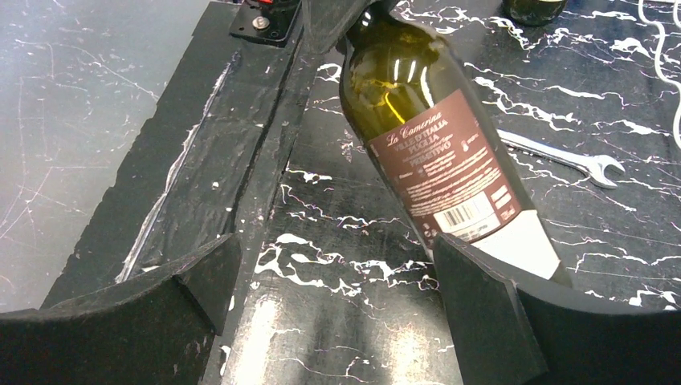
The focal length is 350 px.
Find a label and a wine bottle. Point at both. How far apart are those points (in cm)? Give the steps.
Label: at (434, 154), depth ≈ 18.4 cm
Wine bottle: at (419, 120), depth ≈ 17.9 cm
Gap across the image ≈ 1.9 cm
Depth gap = 18.4 - 17.9 = 0.5 cm
Distance = √(gap across the image² + depth gap²) = √(1.9² + 0.5²) = 2.0 cm
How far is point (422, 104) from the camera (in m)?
0.178
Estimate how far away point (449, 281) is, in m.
0.127
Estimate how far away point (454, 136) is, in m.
0.181
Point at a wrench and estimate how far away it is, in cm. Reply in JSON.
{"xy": [592, 164], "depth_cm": 33.4}
